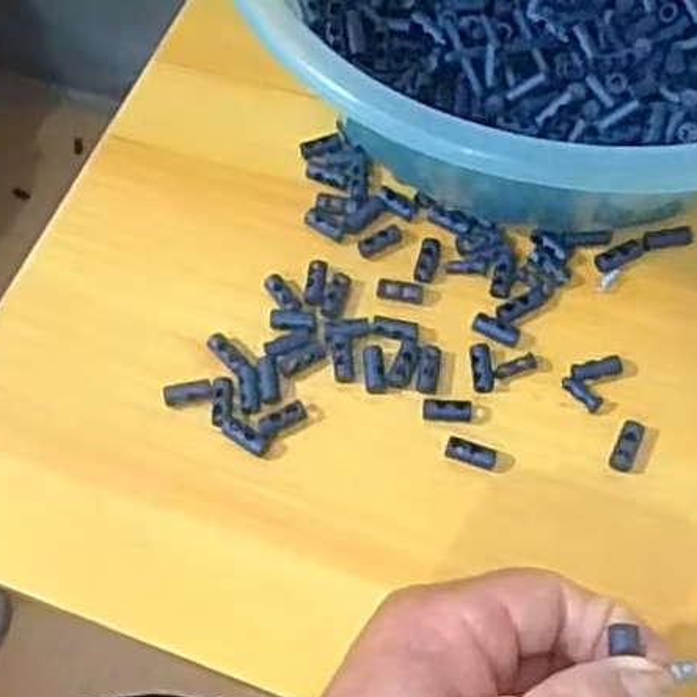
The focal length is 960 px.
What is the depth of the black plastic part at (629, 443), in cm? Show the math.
Edge pixels: (636, 421), (618, 472)
Actual size ~ 2.0 cm
Size in pixels = sqrt((636 - 618)**2 + (472 - 421)**2) = 54 px
Distance from the camera = focal length * actual size / size in pixels = 960 * 2.0 / 54 = 35.6 cm
